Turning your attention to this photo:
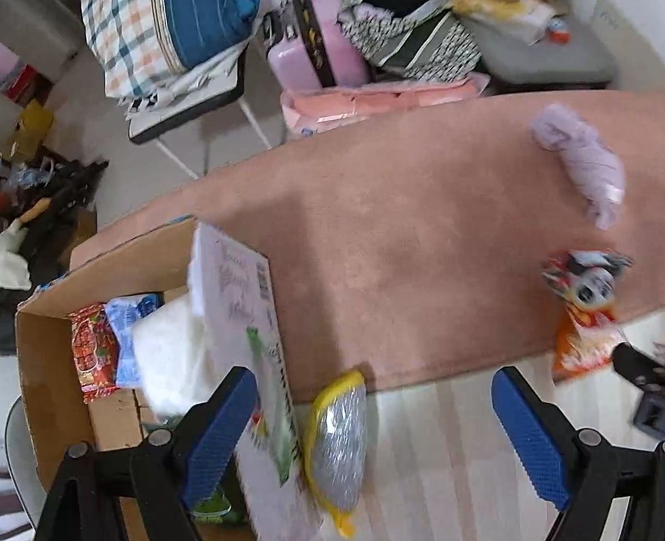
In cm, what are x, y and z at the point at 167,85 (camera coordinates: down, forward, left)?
(-53.8, 76.1, 50.4)

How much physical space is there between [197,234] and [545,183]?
28.3 cm

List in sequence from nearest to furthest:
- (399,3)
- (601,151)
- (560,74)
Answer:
(601,151) < (560,74) < (399,3)

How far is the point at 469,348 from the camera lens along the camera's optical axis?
0.236m

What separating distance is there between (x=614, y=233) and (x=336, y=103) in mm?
722

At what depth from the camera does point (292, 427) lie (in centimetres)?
23.4

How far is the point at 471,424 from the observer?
0.224 m

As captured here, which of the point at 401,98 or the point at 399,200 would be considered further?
the point at 401,98

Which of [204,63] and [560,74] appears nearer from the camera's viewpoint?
[560,74]

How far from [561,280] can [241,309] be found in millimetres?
230

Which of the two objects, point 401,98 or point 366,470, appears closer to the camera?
point 366,470

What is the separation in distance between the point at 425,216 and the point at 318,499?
0.250 m

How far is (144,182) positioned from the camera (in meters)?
1.404

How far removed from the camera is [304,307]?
0.909 ft

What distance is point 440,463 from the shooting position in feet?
0.735

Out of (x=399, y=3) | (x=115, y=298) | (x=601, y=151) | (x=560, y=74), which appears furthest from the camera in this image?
(x=399, y=3)

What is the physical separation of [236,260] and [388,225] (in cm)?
12.8

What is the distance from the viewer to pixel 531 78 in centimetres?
57.2

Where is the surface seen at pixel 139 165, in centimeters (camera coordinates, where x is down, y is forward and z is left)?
(-55.3, 145.0, 103.8)

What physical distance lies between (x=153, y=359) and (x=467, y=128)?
0.347 metres

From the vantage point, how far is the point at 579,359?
189 mm

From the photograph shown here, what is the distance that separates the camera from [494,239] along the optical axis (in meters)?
0.245

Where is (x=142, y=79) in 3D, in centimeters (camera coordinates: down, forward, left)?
(-56.1, 72.7, 58.6)
